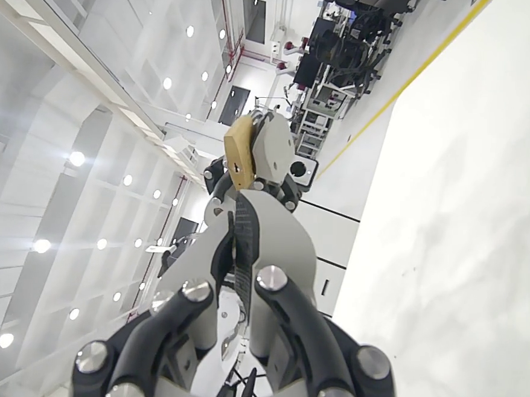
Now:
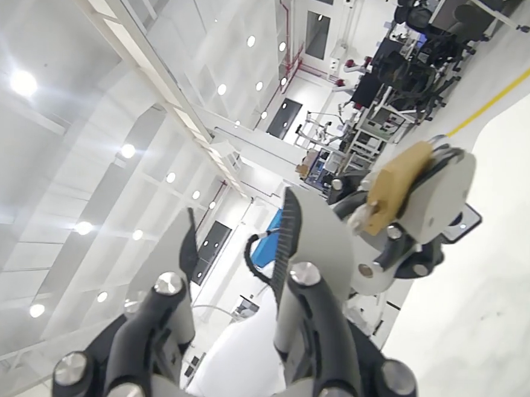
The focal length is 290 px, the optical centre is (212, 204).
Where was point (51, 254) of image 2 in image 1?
[11, 279]
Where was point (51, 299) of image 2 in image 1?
[19, 326]
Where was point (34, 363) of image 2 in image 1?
[13, 395]
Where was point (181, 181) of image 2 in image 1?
[139, 182]
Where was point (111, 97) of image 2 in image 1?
[49, 104]
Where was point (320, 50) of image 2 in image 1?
[260, 35]
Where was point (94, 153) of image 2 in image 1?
[41, 165]
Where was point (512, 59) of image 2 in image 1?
[435, 27]
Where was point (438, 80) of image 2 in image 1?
[371, 54]
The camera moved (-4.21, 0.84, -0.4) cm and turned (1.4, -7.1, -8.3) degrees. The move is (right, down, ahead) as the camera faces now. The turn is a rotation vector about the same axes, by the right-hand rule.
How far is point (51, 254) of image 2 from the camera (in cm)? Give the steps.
Match in image 1: (11, 279)
Lens distortion: too large to triangulate
Estimated depth ≈ 390.7 cm
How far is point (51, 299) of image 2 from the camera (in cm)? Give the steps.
Match in image 1: (19, 326)
Lens distortion: too large to triangulate
Estimated depth ≈ 429.1 cm
